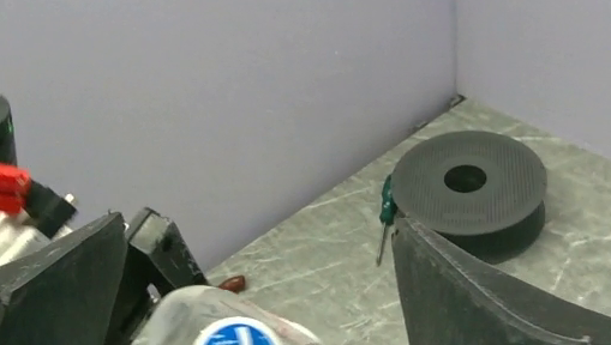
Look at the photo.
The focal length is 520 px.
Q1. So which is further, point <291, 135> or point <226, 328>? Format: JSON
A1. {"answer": "point <291, 135>"}

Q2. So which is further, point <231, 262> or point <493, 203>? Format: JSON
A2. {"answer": "point <231, 262>"}

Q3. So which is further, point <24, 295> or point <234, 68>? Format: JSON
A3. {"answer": "point <234, 68>"}

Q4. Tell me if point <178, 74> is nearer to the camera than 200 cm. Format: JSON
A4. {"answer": true}

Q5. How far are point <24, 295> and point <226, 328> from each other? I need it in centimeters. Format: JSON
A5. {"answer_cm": 8.4}

